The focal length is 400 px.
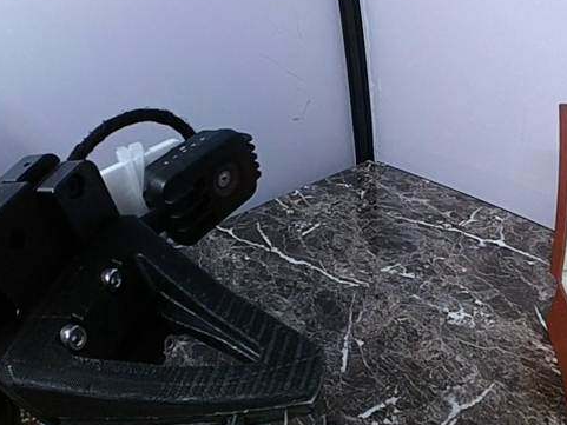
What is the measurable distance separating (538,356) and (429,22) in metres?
0.524

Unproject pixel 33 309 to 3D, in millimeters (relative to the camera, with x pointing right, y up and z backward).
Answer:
(-70, -27, -96)

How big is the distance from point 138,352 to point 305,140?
69.3cm

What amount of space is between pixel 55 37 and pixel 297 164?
1.618 ft

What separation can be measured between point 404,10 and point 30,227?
69.3cm

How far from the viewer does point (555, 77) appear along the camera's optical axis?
0.442 metres

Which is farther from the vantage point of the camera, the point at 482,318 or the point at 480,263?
the point at 480,263

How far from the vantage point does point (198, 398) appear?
8.6 cm

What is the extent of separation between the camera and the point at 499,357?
33.7 centimetres

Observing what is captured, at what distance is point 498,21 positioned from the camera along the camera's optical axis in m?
0.485

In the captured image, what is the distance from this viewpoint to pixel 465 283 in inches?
17.39

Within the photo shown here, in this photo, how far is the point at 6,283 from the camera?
9.0 cm

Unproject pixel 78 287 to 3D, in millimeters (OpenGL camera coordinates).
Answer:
(-58, -21, -103)

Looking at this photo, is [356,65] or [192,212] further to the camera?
[356,65]

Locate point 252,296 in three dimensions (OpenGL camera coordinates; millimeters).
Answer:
(-37, -101, -483)

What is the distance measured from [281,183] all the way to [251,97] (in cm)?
17.9

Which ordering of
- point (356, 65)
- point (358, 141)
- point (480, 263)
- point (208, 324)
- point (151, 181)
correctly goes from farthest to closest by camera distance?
1. point (358, 141)
2. point (356, 65)
3. point (480, 263)
4. point (151, 181)
5. point (208, 324)

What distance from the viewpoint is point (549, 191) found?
1.671 feet

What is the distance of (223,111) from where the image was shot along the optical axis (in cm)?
66.6

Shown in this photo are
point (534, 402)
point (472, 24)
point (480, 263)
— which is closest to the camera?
point (534, 402)

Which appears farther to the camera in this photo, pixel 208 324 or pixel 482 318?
pixel 482 318

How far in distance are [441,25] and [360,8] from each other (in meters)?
0.193

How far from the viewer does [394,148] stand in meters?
0.780
